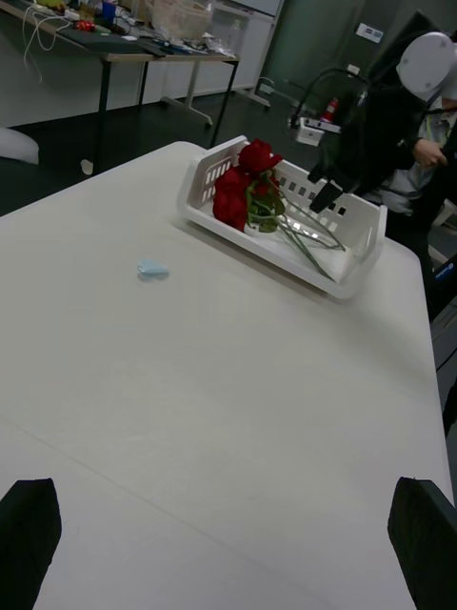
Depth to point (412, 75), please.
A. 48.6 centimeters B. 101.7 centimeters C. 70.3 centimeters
A
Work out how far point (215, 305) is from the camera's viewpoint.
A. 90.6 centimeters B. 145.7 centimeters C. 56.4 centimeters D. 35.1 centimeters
C
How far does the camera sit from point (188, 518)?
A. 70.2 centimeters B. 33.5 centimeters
B
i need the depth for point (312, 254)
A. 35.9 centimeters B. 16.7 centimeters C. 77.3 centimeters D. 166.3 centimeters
C
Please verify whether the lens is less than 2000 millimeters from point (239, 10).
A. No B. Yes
A
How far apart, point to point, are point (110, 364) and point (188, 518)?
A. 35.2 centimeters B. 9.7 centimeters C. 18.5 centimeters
C
